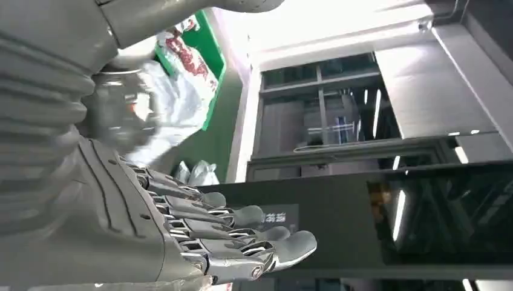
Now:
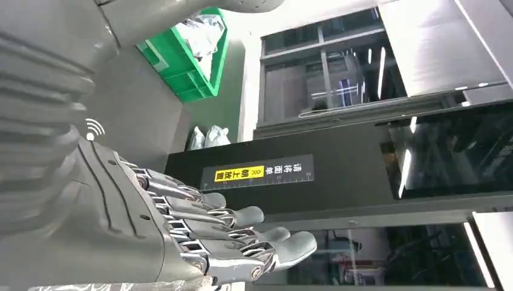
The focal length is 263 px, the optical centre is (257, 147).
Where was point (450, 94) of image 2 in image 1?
[443, 139]
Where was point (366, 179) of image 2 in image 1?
[354, 236]
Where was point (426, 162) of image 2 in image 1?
[417, 220]
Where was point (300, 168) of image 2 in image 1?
[283, 217]
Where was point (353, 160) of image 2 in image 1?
[340, 214]
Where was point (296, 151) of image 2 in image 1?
[280, 198]
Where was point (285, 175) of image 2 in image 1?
[268, 224]
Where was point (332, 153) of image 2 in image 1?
[318, 203]
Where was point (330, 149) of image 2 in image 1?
[316, 199]
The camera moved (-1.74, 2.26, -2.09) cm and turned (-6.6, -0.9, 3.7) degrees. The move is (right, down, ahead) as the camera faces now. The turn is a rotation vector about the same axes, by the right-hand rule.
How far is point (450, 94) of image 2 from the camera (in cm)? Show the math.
Match in image 1: (443, 139)
Lens distortion: small
With the camera's turn undone = (443, 139) rotated by (6.6, 0.9, -3.7) degrees = (450, 96)
Disparity in y = 96 − 94 = 2 px, too small to triangulate
Depth ≈ 230.9 cm
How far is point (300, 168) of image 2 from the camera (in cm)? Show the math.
Match in image 1: (283, 217)
Lens distortion: small
With the camera's turn undone = (283, 217) rotated by (6.6, 0.9, -3.7) degrees = (290, 184)
Disparity in y = 184 − 168 = 16 px
Pixels from centre = 184 − 147 = 37 px
Depth = (focal length × move down − pixels from centre × move ahead) / disparity = (263 × 2.26 − 37 × (-2.09)) / 16 = (594.38 − (-77.33)) / 16 = 671.71 / 16 = 42.0 cm
